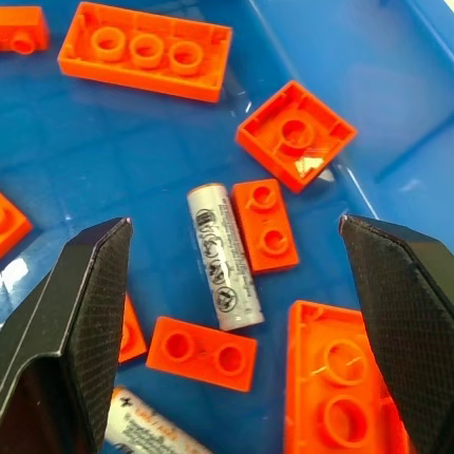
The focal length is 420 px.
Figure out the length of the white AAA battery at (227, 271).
About 4.9 cm.

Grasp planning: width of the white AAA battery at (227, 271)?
The white AAA battery at (227, 271): about 1.4 cm.

